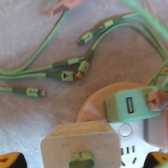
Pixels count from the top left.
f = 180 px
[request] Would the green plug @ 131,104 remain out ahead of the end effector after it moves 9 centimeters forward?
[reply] no
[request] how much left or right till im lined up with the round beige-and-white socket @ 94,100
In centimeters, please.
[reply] right 2.5
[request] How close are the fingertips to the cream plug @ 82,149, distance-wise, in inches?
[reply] 0.7
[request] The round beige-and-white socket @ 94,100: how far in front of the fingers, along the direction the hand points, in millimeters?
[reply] 93
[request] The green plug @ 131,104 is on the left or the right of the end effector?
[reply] right
